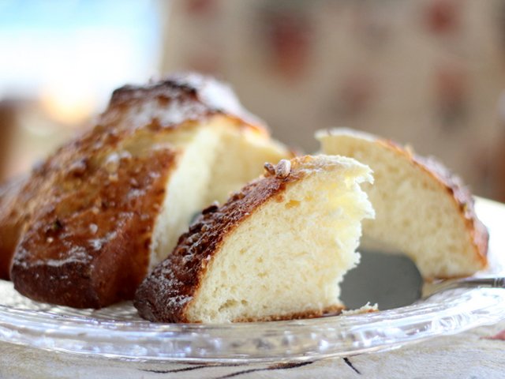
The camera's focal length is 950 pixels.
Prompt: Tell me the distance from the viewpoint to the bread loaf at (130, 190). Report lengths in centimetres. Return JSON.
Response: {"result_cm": 48.2}

